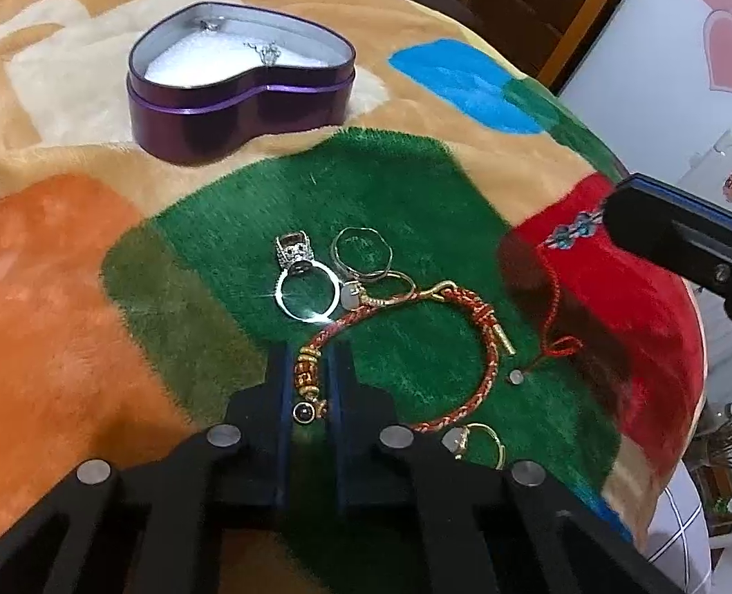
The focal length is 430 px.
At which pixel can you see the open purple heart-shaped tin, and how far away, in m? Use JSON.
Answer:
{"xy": [236, 117], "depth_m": 0.146}

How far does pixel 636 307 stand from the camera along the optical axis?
18.4cm

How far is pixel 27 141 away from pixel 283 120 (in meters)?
0.117

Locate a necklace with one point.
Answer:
(267, 52)

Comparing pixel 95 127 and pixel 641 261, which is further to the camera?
pixel 641 261

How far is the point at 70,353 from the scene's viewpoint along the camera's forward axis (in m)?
0.085

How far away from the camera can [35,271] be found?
0.097 m

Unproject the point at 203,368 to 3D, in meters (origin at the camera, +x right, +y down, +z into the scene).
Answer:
(-0.045, 0.021, 0.112)

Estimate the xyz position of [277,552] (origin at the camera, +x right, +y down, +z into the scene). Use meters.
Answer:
(-0.019, 0.064, 0.090)

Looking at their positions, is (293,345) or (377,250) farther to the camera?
(377,250)

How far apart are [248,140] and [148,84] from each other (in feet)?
0.163

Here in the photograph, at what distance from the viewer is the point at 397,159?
0.171m

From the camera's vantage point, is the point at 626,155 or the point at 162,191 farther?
the point at 626,155

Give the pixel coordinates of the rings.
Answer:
[308,280]

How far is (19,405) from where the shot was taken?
2.78 inches

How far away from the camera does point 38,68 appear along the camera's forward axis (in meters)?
0.146

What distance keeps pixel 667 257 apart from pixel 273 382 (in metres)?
0.108

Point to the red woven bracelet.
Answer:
[457, 356]

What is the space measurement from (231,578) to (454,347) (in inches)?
3.92

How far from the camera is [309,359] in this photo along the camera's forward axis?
4.99 inches

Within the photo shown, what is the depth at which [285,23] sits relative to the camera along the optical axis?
181 mm
